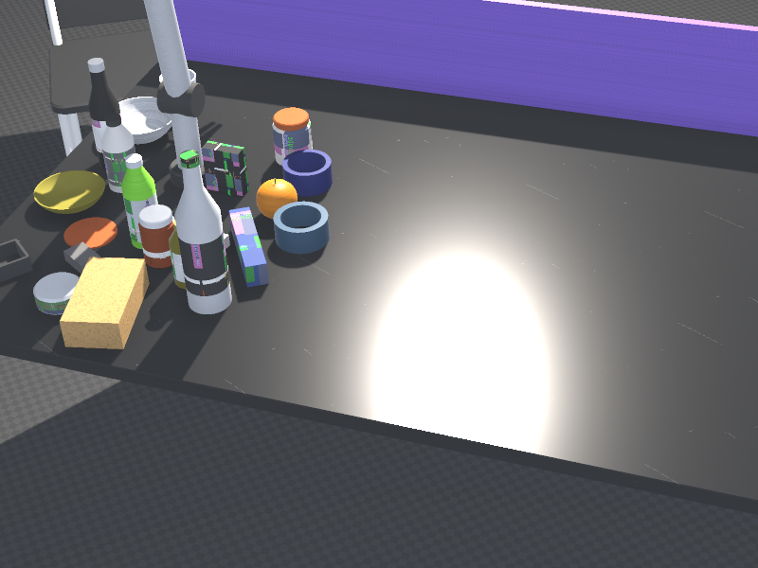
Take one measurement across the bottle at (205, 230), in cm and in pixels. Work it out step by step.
Actual span ≈ 7.2 cm
Endpoints: (178, 235), (221, 228)
Apparent span = √((221 - 178)² + (235 - 228)²) = 44 px
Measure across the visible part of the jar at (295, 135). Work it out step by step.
Actual span ≈ 7.3 cm
Endpoints: (274, 137), (311, 134)
Apparent span = √((311 - 274)² + (137 - 134)²) = 37 px
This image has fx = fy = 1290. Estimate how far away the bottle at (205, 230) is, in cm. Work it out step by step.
Depth = focal length · actual span / apparent span = 1290 · 7.2 / 44 = 211.1 cm
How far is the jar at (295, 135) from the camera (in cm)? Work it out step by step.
Depth = focal length · actual span / apparent span = 1290 · 7.3 / 37 = 254.5 cm
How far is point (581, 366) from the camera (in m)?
2.097
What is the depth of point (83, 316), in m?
2.152
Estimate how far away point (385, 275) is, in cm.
230.6
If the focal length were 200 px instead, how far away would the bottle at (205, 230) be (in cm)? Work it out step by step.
Depth = focal length · actual span / apparent span = 200 · 7.2 / 44 = 32.7 cm
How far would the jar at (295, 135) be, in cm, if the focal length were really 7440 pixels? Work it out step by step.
Depth = focal length · actual span / apparent span = 7440 · 7.3 / 37 = 1467.9 cm
